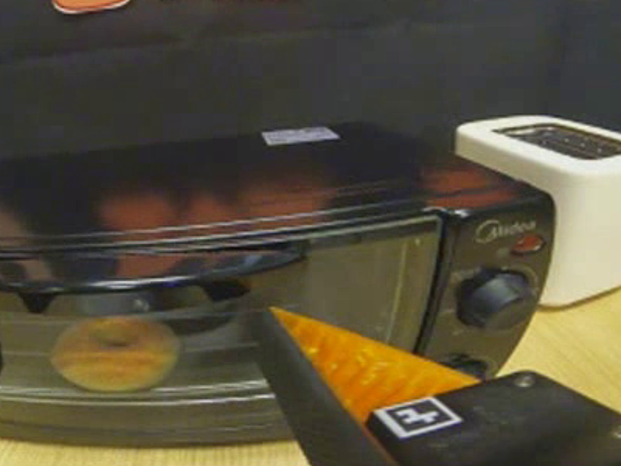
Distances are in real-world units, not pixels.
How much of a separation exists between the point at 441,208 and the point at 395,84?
0.630 metres

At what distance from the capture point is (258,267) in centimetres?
19.1

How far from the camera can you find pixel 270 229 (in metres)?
0.203

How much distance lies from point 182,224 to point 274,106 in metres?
0.593

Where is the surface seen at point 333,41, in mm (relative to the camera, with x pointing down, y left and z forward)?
(-328, -49, 733)

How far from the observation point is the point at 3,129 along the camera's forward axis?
2.303 feet

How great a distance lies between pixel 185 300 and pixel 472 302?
0.418ft

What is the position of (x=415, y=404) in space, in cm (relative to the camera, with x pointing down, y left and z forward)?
(4.0, -2.4, 9.9)

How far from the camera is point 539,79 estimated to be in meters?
0.830

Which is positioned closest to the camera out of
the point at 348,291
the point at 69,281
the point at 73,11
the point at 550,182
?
the point at 69,281

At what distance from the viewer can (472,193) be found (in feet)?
0.763

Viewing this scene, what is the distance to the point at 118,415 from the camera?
0.245 m

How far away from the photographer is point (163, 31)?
26.72 inches

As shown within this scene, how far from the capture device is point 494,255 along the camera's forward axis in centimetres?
22.0

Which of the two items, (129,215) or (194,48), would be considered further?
(194,48)

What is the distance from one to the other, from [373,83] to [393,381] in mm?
729

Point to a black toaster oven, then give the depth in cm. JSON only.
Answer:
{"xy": [191, 266], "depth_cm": 18.6}

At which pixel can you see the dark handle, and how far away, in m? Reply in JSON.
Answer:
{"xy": [114, 269], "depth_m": 0.180}

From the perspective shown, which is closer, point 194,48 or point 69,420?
point 69,420

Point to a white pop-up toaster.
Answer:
(572,204)
